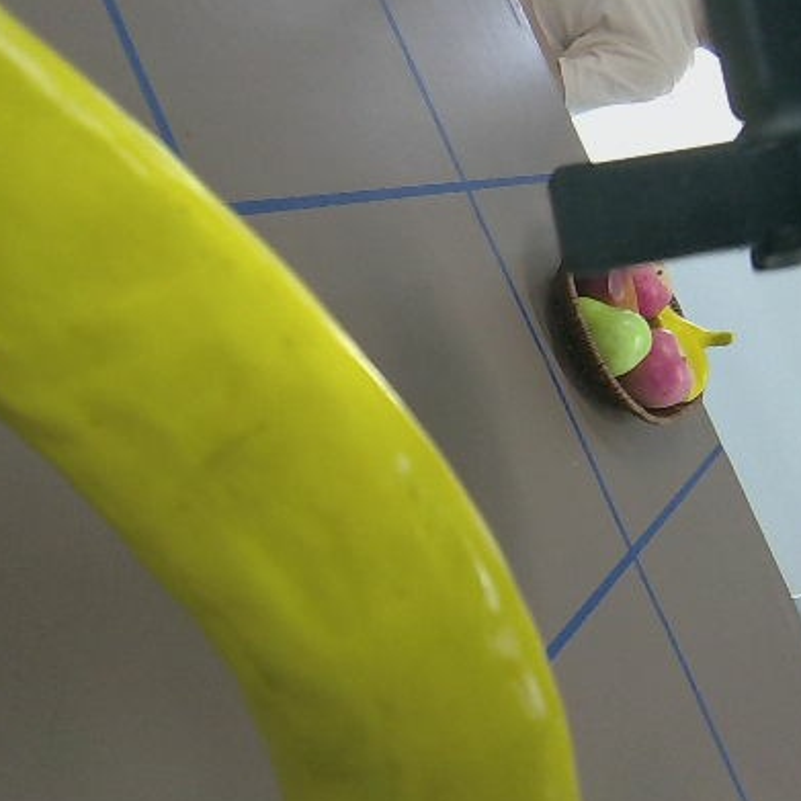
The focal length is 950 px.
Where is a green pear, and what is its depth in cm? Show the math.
Pixel: (619, 332)
Edge pixels: (592, 339), (640, 316)
Apparent size = sqrt((640 - 592)^2 + (339 - 316)^2) = 53 px
Real size ≈ 5.2 cm
Distance from the camera = focal length * real size / apparent size = 950 * 5.2 / 53 = 93.2 cm
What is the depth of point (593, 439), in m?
0.958
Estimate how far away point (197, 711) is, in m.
0.481
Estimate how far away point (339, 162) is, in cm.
77.9
